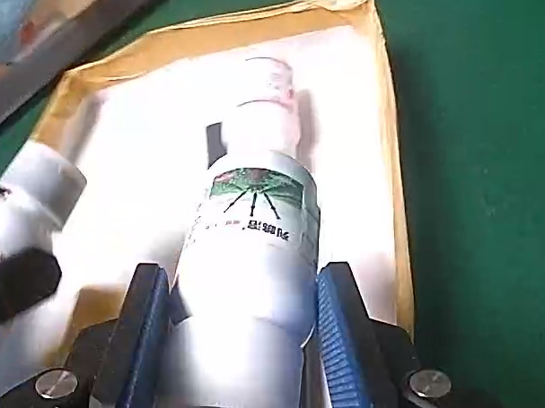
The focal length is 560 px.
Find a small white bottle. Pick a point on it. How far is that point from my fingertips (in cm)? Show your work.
Where the fingertips would meet: pixel (237, 300), depth ≈ 12.9 cm
Small white bottle: pixel (228, 398), depth ≈ 9.5 cm
Ahead = object depth - fingertip depth = 9.5 - 12.9 = -3.4 cm
Right of the fingertips ≈ -0.2 cm
Down from the fingertips ≈ 1.0 cm
Distance = sqrt(ahead^2 + right^2 + down^2) = sqrt((-3.4)^2 + (-0.2)^2 + 1.0^2) = 3.5 cm
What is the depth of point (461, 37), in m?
0.265
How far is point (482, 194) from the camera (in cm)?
21.1
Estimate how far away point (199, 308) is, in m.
0.110
